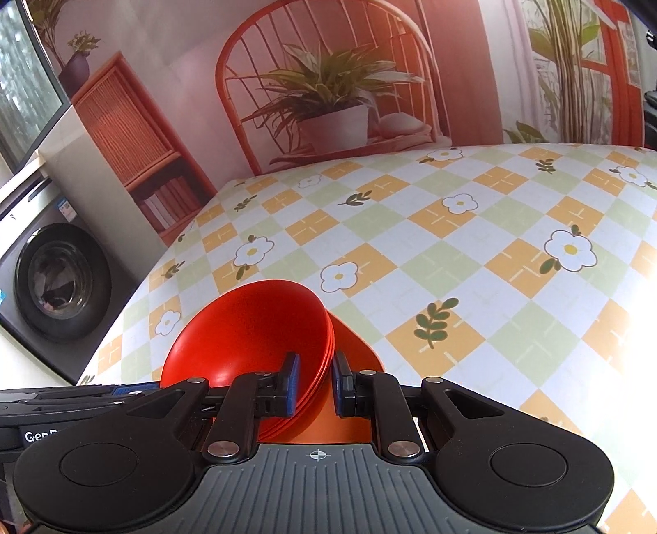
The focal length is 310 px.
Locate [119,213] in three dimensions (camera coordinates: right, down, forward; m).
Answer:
(-0.860, -0.321, 1.125)

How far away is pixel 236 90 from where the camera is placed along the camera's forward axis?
0.497 m

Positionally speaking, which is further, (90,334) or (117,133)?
(90,334)

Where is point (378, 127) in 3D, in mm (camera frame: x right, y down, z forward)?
(126, -316, 542)

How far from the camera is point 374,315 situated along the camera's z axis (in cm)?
25.9

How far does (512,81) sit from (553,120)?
12.1 centimetres

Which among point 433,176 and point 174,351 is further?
point 433,176

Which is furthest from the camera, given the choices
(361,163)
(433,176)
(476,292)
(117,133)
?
(117,133)

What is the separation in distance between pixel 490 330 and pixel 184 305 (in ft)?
1.131

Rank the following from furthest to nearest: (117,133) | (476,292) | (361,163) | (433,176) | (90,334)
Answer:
(90,334), (117,133), (361,163), (433,176), (476,292)

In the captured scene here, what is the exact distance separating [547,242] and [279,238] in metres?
0.318

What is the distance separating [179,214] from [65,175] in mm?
858

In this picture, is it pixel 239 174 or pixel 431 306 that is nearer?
pixel 431 306

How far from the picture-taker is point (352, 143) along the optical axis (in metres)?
0.571

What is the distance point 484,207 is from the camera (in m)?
0.300

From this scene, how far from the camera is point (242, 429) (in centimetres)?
6.2

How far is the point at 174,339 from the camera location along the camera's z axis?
333 millimetres

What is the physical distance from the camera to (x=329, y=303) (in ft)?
0.942

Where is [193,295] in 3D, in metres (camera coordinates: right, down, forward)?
(-0.159, 0.011, 0.380)

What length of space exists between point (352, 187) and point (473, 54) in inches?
14.23

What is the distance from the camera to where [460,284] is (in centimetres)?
24.6

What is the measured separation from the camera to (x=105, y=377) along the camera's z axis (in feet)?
1.093

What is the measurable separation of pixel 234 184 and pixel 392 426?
64.7cm
